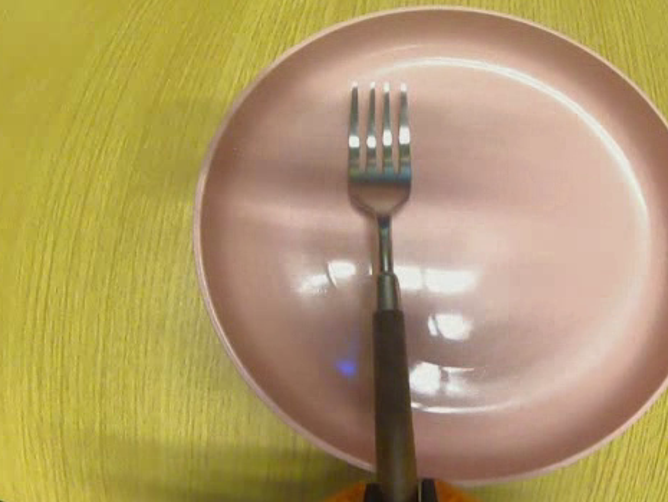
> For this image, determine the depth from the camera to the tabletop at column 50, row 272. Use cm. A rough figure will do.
19 centimeters
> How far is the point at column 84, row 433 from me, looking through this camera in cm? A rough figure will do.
17 centimeters
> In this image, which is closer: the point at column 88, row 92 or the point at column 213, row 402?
the point at column 213, row 402
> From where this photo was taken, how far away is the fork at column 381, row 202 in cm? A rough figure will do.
17 centimeters
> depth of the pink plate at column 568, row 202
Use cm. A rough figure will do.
18 centimeters
